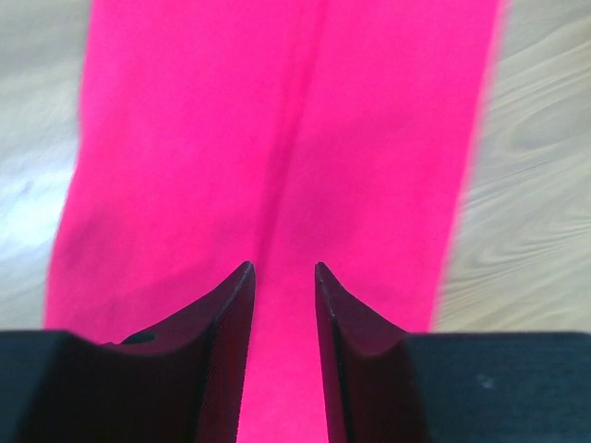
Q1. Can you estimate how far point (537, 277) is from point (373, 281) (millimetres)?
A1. 138 millimetres

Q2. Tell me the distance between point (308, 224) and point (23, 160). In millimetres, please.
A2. 153 millimetres

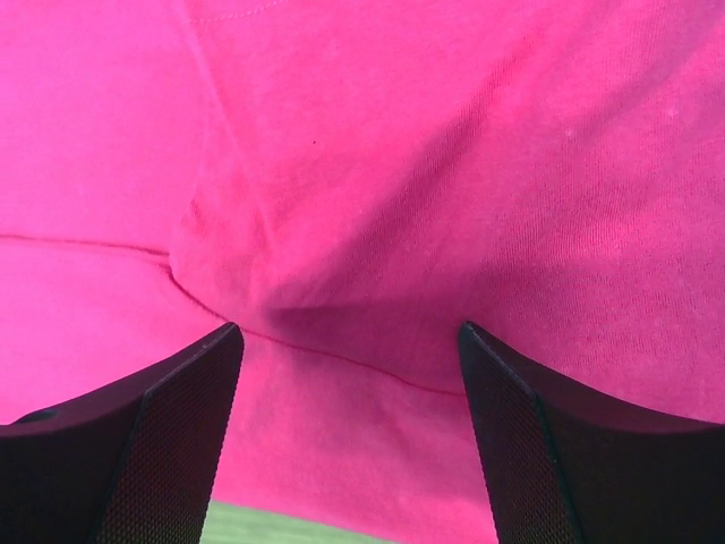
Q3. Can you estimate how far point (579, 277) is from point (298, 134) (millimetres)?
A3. 99 millimetres

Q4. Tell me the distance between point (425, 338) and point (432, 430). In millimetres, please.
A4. 35 millimetres

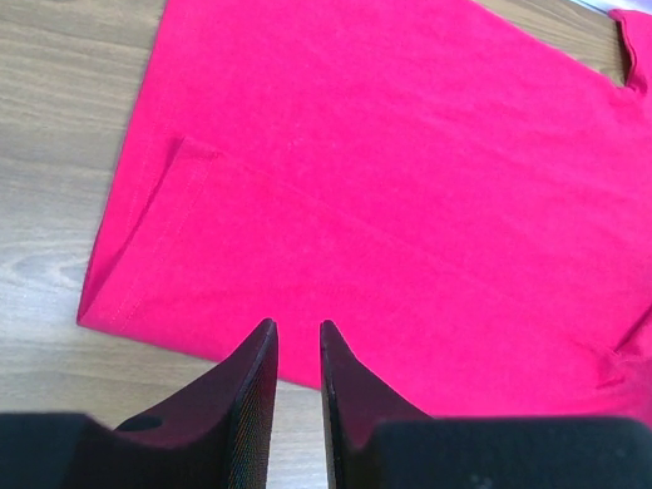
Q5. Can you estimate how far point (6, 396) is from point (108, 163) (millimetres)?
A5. 141 millimetres

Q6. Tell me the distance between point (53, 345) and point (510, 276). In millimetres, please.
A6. 334 millimetres

